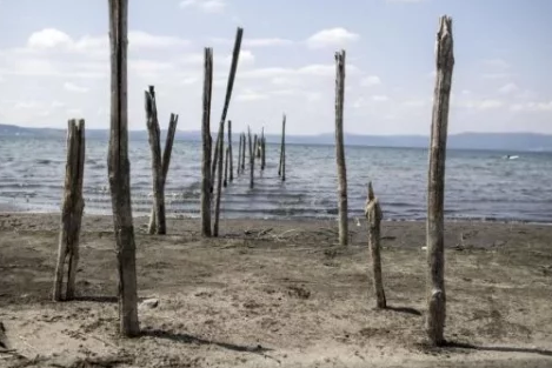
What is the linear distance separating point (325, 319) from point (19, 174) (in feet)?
91.0

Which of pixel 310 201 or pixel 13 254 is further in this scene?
pixel 310 201

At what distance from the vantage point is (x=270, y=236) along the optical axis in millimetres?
12945

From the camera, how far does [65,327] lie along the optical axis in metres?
5.63

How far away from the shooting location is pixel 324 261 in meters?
9.36

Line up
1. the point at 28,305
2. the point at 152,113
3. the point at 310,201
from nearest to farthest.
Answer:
the point at 28,305 → the point at 152,113 → the point at 310,201

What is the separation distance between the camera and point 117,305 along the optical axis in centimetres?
646

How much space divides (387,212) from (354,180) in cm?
1608

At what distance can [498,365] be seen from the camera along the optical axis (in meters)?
5.15

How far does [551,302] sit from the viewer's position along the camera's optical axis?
7277mm

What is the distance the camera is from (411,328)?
20.0ft

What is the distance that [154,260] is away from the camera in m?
9.00

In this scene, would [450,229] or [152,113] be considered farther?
[450,229]

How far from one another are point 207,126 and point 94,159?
3962 cm

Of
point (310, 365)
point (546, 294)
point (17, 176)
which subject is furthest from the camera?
point (17, 176)

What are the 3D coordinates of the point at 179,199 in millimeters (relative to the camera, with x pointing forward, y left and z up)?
(21688, 4215, -664)

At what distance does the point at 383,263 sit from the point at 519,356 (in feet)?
13.1

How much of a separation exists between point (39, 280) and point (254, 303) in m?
3.28

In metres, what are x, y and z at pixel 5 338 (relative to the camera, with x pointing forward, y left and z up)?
(5.24, 2.86, -1.63)

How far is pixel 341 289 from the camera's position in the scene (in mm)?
7636

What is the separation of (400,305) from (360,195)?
59.4 ft

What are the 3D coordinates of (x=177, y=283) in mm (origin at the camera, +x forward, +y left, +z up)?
(7612, 1508, -1523)

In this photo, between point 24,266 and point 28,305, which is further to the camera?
point 24,266
